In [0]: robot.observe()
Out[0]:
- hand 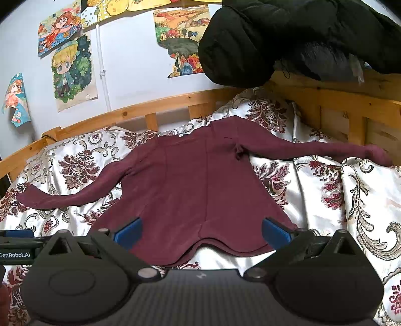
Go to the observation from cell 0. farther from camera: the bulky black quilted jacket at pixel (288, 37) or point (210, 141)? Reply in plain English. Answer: Point (210, 141), by depth.
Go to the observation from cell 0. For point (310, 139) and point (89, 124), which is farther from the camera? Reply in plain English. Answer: The more distant is point (89, 124).
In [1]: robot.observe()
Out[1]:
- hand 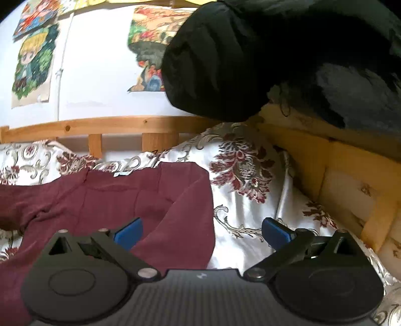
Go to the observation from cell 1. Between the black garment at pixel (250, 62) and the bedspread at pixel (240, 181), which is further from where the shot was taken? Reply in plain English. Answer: The bedspread is more distant.
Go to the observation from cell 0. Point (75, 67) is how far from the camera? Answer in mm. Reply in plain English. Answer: About 645 mm from the camera.
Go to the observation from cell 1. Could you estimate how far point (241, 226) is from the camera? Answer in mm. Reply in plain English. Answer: 300 mm or so.
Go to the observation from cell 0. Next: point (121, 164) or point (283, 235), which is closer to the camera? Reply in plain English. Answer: Point (283, 235).
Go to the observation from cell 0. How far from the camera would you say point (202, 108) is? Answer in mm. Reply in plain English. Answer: About 769 mm.
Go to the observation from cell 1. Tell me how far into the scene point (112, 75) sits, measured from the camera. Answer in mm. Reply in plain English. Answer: Looks like 541 mm.
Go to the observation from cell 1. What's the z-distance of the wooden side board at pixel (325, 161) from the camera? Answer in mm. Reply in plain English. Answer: Maybe 314 mm.
